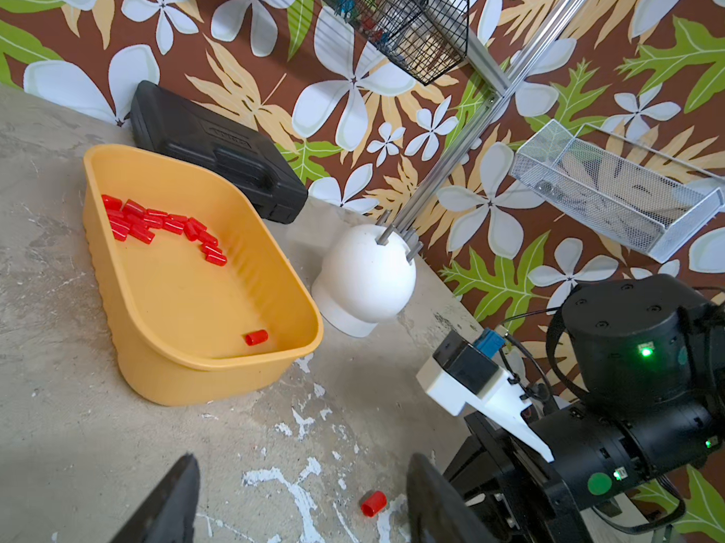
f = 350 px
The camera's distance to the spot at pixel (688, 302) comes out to 244 millimeters.
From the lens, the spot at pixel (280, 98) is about 612 millimeters away.
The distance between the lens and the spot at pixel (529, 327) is 818 millimeters.
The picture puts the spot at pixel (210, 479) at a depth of 215 millimeters.
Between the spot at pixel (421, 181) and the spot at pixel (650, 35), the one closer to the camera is the spot at pixel (650, 35).
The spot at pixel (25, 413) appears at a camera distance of 170 millimeters.
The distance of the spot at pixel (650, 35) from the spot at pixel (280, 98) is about 695 millimeters.
